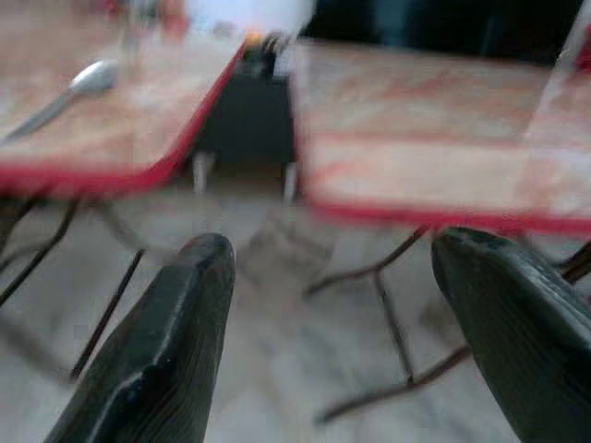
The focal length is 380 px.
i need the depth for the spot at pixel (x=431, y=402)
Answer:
about 89.6 centimetres
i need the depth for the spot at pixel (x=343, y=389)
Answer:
about 90.5 centimetres
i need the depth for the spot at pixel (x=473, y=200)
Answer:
about 23.9 centimetres
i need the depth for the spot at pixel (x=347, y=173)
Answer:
about 24.9 centimetres
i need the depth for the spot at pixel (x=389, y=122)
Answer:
about 34.6 centimetres
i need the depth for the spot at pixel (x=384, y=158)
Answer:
about 27.7 centimetres
